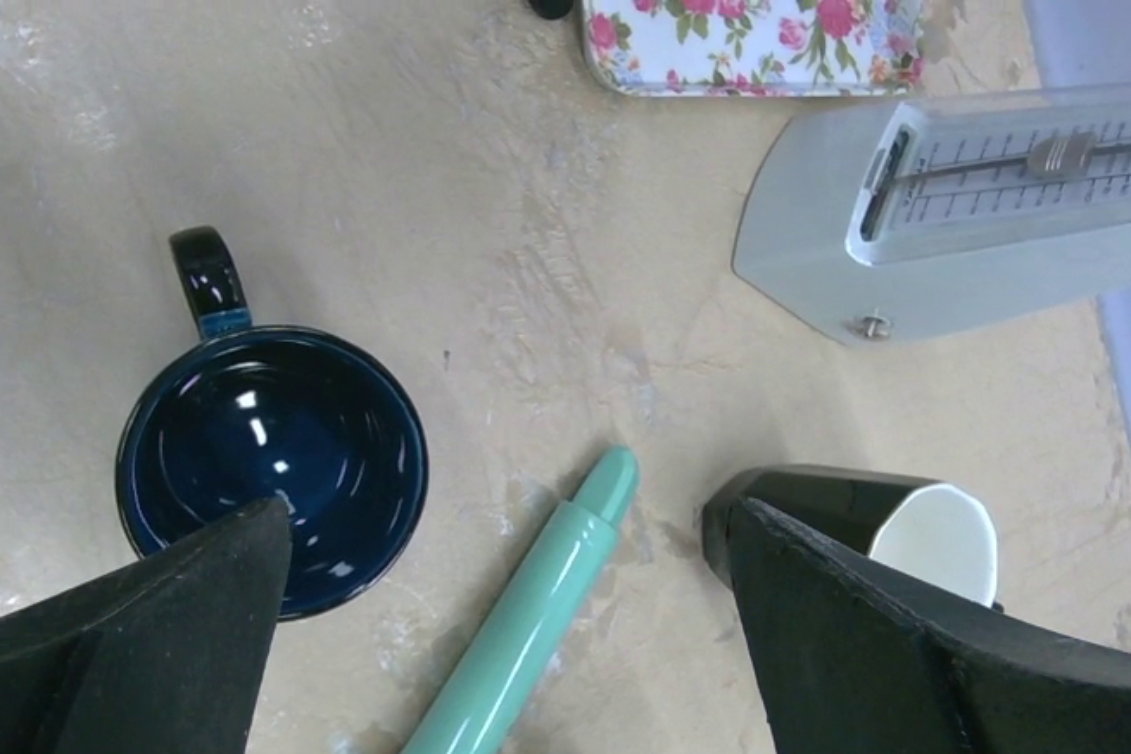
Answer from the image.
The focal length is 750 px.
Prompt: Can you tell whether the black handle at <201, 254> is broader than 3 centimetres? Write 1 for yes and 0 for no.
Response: 0

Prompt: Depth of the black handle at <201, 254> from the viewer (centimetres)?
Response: 21.4 centimetres

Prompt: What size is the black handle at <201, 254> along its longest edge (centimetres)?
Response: 3.2 centimetres

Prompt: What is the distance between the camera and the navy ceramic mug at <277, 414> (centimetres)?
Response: 29.0 centimetres

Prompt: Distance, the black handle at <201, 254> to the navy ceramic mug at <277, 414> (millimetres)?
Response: 88 millimetres

